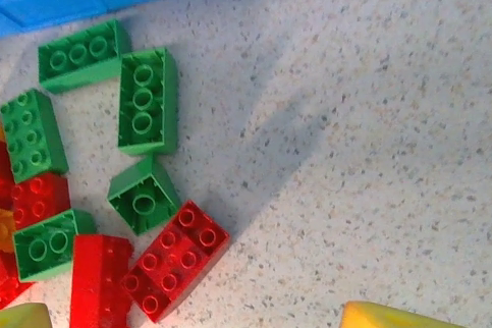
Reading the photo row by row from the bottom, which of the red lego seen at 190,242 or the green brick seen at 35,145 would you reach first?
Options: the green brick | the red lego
the red lego
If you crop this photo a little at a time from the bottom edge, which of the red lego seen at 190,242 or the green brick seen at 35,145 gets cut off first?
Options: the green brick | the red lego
the red lego
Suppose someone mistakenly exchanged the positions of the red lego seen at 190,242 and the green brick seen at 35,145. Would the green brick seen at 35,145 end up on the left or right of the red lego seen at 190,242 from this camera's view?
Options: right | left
right
